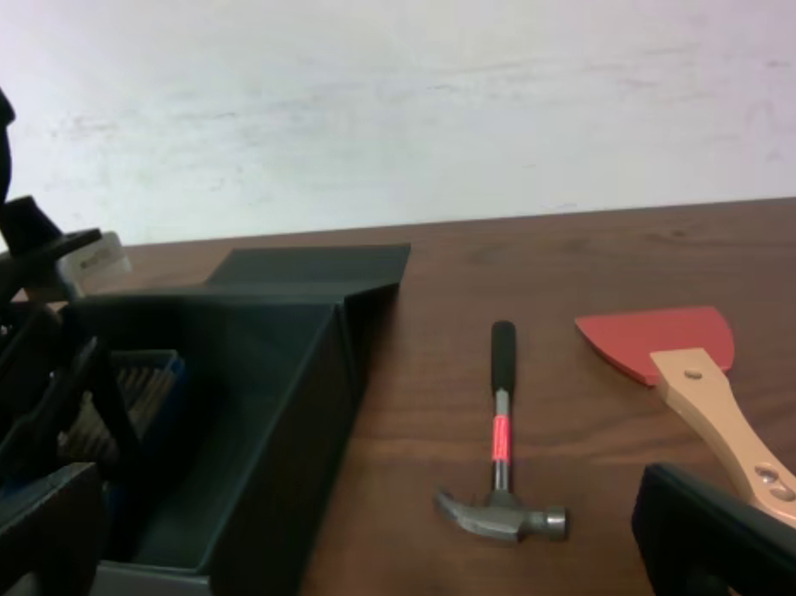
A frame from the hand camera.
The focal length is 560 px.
Prompt: right or left: where does the cream handle at (697, 393) have to go to get to the hammer at (502, 521)?
Response: left

Prompt: If the cream handle at (697, 393) were slid to the hammer at (502, 521), which way would it move in the image, down or up?
Response: down

